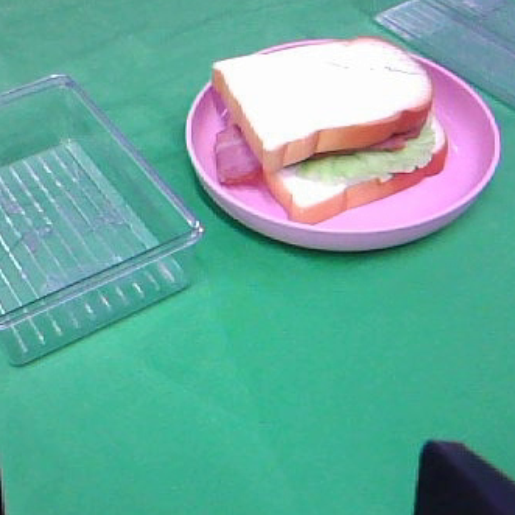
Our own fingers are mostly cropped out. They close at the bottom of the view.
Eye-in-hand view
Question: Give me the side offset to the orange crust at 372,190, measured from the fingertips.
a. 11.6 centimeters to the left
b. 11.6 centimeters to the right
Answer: b

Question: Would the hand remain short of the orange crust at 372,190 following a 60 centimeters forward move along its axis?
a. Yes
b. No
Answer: b

